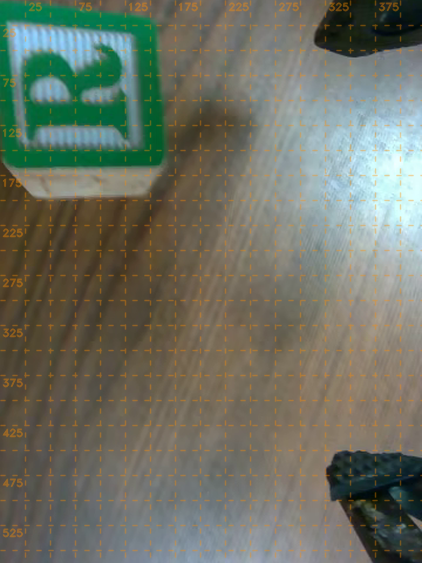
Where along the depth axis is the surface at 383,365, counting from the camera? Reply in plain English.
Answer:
13.2 cm.
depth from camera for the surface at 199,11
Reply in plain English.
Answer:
Looks like 10.8 cm.
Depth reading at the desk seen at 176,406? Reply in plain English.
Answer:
Somewhere near 11.1 cm.
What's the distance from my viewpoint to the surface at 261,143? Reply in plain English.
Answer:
Approximately 11.5 cm.
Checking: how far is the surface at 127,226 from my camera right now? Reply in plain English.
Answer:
Estimated at 10.4 cm.
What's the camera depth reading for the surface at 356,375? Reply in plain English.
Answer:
The surface at 356,375 sits about 12.9 cm away.
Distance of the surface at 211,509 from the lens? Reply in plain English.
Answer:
Its depth is about 11.5 cm.
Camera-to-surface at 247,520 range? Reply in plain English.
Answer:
About 11.9 cm.
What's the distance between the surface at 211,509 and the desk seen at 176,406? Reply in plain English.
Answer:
Straight line: 3.4 cm.
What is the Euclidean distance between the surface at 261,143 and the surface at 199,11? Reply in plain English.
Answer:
It's about 4.2 cm.
